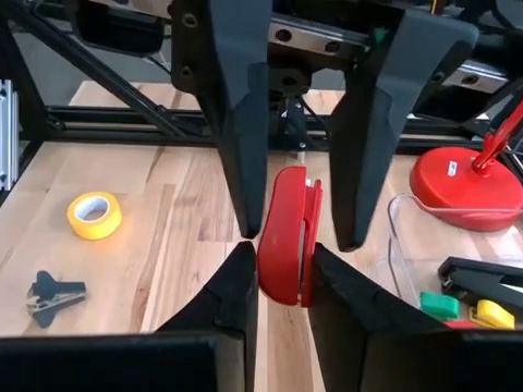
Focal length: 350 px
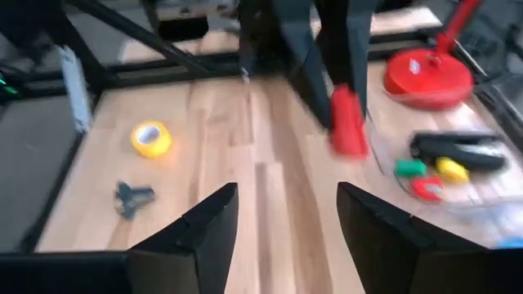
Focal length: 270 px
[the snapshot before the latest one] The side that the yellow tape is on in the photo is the left.
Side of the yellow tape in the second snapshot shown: left.
